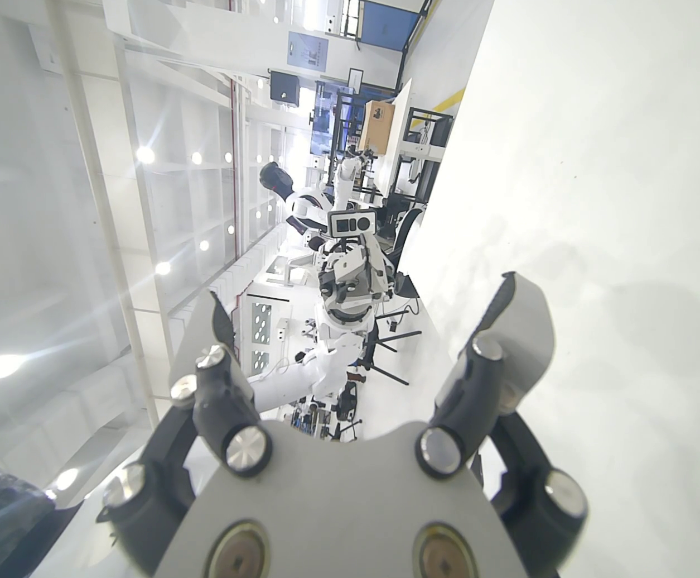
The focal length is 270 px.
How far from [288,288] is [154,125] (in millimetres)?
3444

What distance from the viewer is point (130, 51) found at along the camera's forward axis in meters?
2.704

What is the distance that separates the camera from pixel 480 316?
35.0 cm

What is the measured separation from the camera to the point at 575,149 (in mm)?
232

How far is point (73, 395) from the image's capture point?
2770 mm

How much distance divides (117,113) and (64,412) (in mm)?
3111

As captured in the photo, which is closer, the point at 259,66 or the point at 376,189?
the point at 376,189

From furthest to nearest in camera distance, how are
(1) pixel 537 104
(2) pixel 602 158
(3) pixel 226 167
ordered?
(3) pixel 226 167, (1) pixel 537 104, (2) pixel 602 158

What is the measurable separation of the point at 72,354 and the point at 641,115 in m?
4.257

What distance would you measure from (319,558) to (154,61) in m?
4.786

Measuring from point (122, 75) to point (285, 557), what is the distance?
12.396 feet

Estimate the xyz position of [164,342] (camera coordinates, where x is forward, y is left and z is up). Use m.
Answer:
(3.583, 2.602, -0.740)

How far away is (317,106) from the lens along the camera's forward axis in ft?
14.051

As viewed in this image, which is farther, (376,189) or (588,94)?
(376,189)

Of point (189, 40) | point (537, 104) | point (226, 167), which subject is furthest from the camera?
point (226, 167)

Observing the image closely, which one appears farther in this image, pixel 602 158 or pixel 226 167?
pixel 226 167

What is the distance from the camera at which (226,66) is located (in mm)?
3325

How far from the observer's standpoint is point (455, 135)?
1.658 feet

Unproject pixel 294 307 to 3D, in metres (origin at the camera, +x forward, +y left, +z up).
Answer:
(5.647, 1.186, -0.399)

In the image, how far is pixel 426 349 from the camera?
7.155 ft

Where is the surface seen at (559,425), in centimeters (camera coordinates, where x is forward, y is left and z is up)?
(21.9, -18.0, -11.6)

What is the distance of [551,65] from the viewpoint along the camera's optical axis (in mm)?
271
